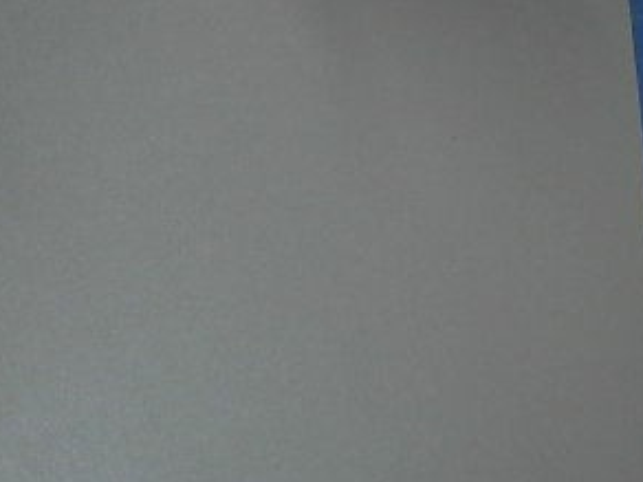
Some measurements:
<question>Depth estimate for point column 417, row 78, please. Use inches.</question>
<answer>13.0 inches</answer>
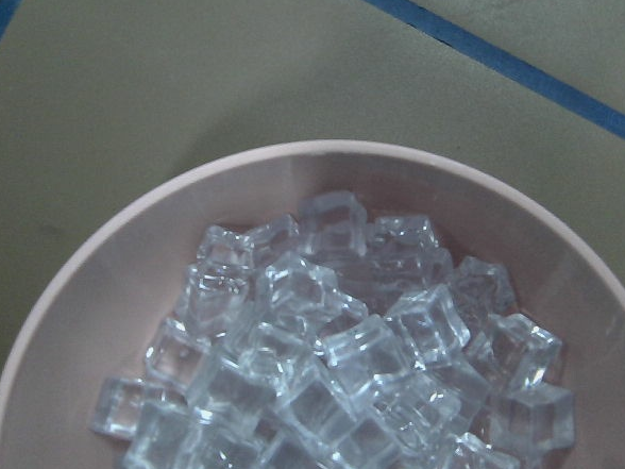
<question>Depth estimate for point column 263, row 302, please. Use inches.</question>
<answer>7.2 inches</answer>
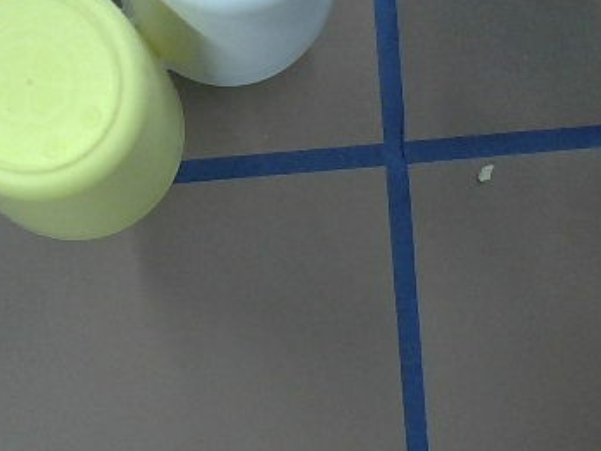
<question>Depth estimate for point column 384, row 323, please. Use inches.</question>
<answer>14.4 inches</answer>
